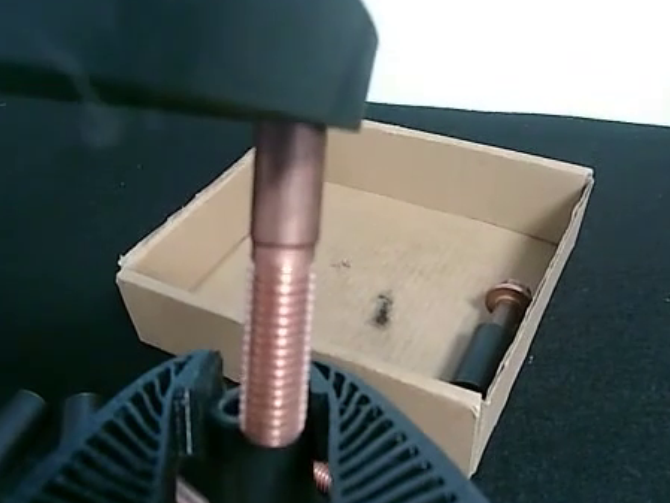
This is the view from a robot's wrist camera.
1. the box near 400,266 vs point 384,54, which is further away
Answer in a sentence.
Of the pair the box near 400,266 and point 384,54, the one farther out is point 384,54.
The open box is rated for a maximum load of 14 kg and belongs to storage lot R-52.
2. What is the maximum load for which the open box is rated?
The open box is rated for a maximum load of 14 kg.
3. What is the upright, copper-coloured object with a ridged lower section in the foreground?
It is a threaded bolt.
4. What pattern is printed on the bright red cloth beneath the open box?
The cloth is black, not red.
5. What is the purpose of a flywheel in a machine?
A flywheel stores rotational energy and helps to keep a machine's speed steady.
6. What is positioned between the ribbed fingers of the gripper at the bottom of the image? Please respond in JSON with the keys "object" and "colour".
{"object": "cylindrical sleeve", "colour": "black"}
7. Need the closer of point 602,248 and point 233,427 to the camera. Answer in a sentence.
Of point 602,248 and point 233,427, the lower depth value goes to point 233,427.
